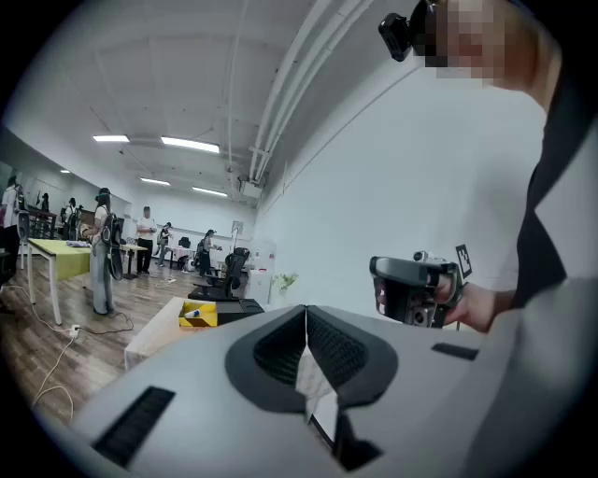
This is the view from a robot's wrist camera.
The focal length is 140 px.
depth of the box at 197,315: 596 mm
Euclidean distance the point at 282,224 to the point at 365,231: 1440 mm
